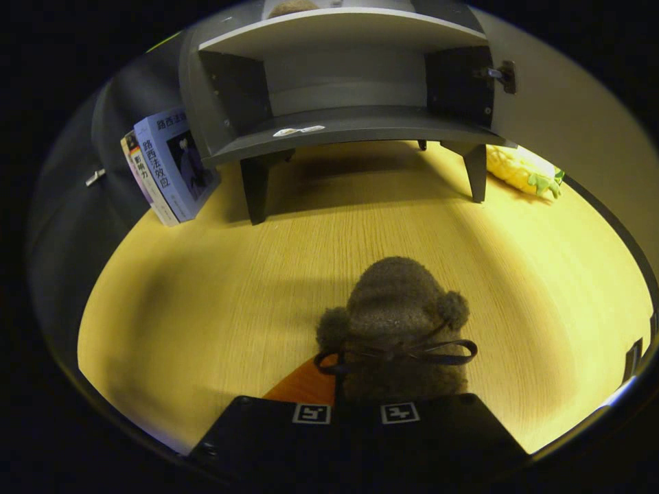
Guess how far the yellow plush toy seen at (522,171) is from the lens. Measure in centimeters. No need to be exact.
Estimated at 26 cm.
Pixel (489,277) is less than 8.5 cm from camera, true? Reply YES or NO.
NO
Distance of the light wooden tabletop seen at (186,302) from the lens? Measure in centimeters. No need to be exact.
I'd say 23 cm.
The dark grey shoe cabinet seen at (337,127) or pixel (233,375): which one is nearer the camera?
Closer: pixel (233,375)
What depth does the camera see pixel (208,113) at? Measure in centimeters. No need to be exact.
Somewhere near 19 cm.
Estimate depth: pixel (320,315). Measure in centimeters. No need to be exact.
19 cm, roughly.
